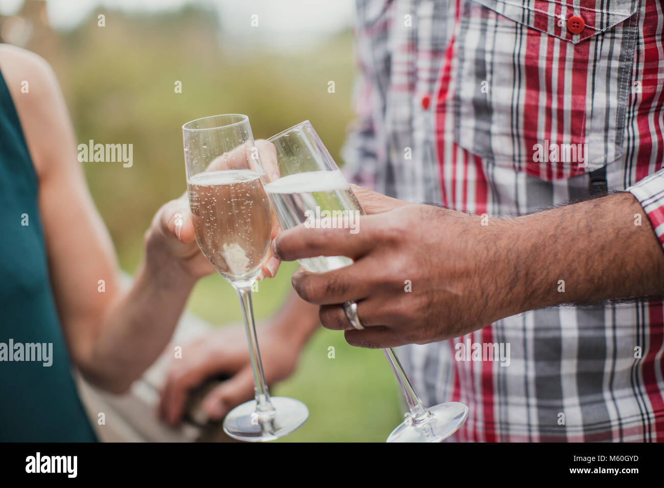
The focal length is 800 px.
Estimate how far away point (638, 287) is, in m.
0.509
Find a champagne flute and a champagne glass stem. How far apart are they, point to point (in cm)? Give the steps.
Champagne flute: at (235, 249), depth ≈ 51.2 cm
Champagne glass stem: at (254, 352), depth ≈ 52.7 cm
Difference across the image ≈ 6.9 cm
Depth difference = 52.7 - 51.2 = 1.5 cm
Distance = √(difference across the image² + depth difference²) = √(6.9² + 1.5²) = 7.1 cm
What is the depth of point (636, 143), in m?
0.564
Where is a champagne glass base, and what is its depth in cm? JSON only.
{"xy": [268, 425], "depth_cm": 52.6}
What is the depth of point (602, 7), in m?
0.560
